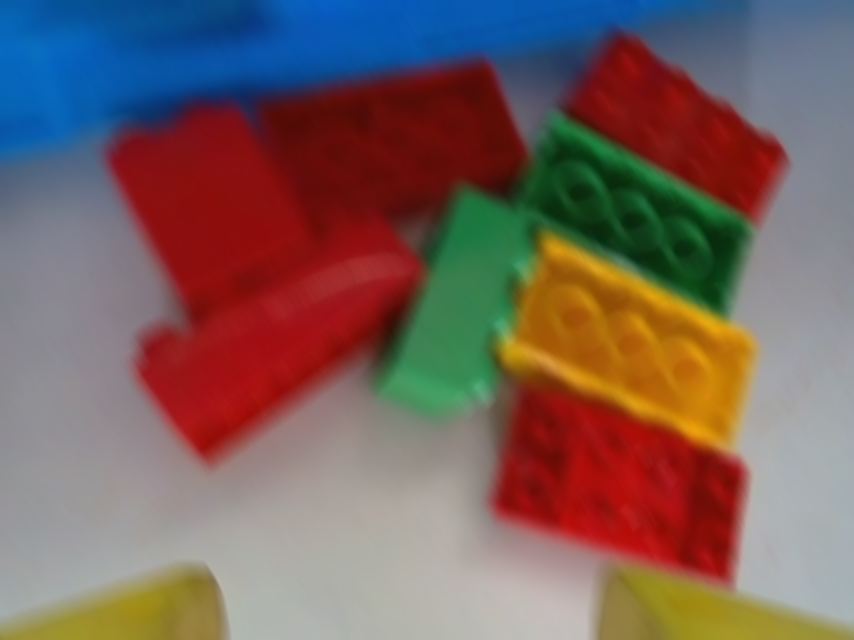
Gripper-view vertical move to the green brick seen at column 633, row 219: Up
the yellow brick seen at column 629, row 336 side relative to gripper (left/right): Right
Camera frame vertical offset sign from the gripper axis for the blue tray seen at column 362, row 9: Up
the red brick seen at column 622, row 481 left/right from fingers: 52 millimeters to the right
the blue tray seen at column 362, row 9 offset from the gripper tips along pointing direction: 96 millimeters
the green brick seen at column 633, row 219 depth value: 186 millimeters
